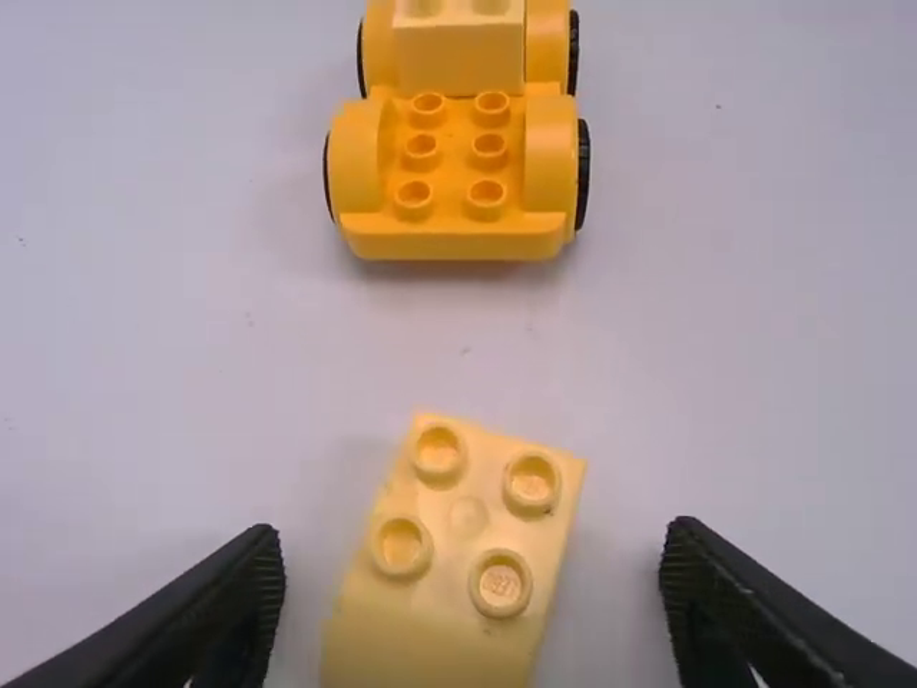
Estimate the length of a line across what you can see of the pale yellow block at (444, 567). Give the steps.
Physical span ≈ 3.0 cm
Edge pixels: (363, 546), (553, 596)
Span in pixels = sqrt((553 - 363)^2 + (596 - 546)^2) = 196 px
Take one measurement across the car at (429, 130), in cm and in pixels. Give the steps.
Physical span ≈ 5.6 cm
Edge pixels: (330, 130), (581, 130)
Span in pixels = 581 - 330 = 251 px
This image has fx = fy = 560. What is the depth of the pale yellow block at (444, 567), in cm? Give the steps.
Distance = focal length * physical span / span in pixels = 560 * 3.0 / 196 = 8.6 cm
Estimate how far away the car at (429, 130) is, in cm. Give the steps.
Distance = focal length * physical span / span in pixels = 560 * 5.6 / 251 = 12.5 cm
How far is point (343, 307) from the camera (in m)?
0.139
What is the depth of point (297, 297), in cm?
14.1
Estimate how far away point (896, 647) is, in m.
0.096
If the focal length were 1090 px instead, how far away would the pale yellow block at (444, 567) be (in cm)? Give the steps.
Distance = focal length * physical span / span in pixels = 1090 * 3.0 / 196 = 16.7 cm
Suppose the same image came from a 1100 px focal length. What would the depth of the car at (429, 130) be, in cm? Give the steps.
Distance = focal length * physical span / span in pixels = 1100 * 5.6 / 251 = 24.5 cm
